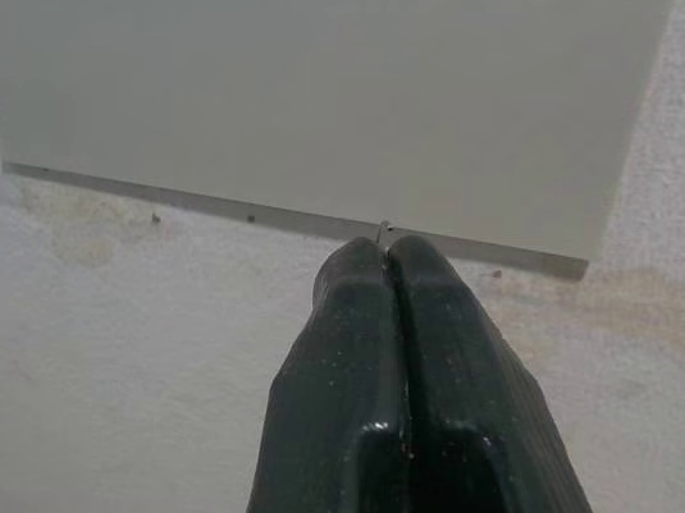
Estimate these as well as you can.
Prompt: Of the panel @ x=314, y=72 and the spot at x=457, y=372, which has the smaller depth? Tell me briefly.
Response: The spot at x=457, y=372.

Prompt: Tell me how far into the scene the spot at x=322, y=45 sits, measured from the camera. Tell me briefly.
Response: 194mm from the camera.

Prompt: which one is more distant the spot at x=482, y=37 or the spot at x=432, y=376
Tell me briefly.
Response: Looks like the spot at x=482, y=37.

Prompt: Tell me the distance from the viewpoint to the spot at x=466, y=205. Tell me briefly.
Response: Somewhere near 204mm.

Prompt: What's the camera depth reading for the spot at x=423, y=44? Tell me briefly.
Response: Roughly 185mm.

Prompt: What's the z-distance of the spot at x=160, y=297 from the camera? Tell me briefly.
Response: The depth is 263mm.

